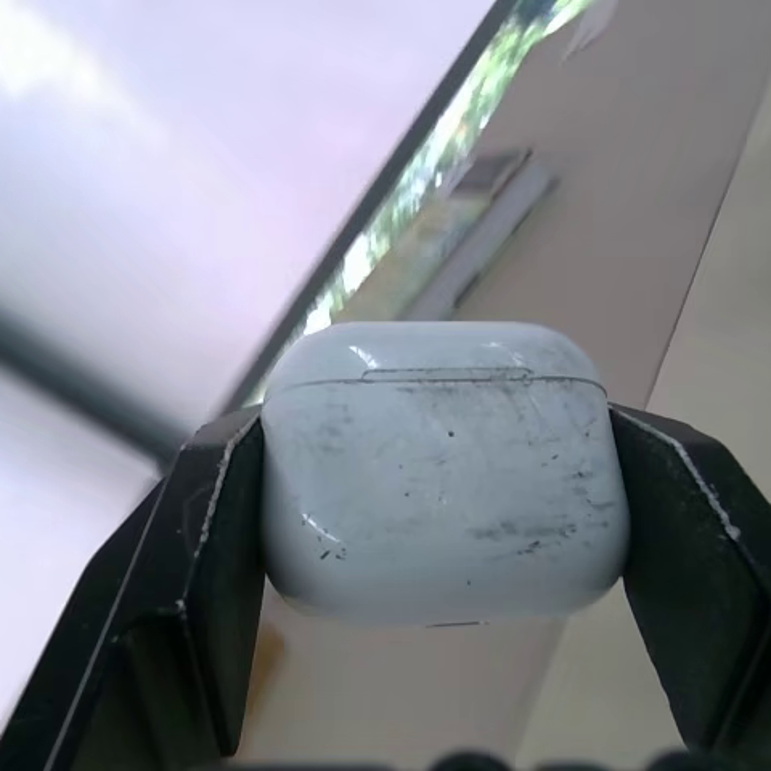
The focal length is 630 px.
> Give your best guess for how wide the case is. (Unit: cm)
Around 5cm across.
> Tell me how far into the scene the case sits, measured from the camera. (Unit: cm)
I'd estimate 8cm.
